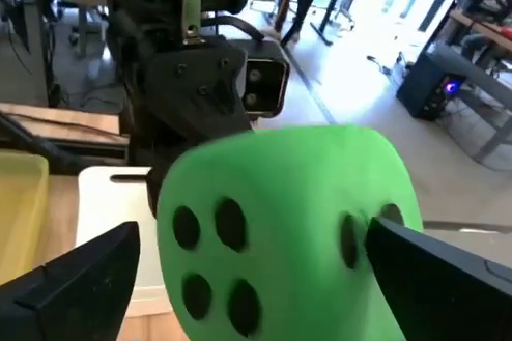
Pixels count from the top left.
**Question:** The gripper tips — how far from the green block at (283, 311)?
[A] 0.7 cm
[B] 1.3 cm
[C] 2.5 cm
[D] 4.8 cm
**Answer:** C

